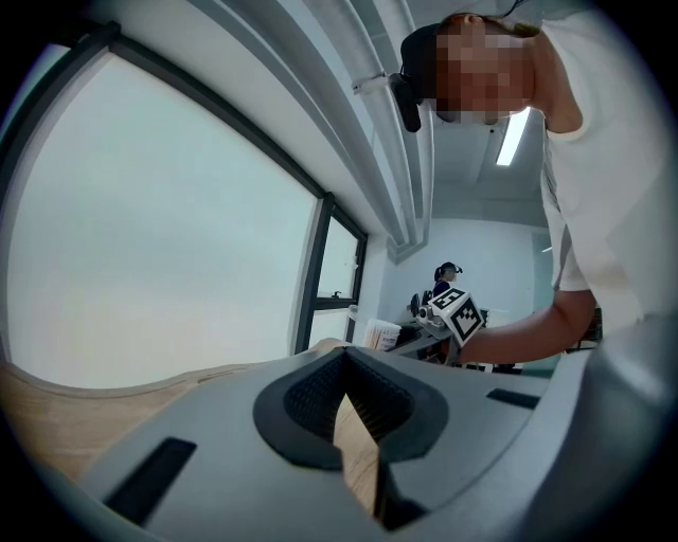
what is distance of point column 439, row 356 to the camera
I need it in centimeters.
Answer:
It's 22.4 cm away.
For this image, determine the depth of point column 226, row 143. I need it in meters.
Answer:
It's 0.563 m away.
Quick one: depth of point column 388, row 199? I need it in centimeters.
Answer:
157.6 cm from the camera.
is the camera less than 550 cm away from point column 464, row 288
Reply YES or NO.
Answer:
YES
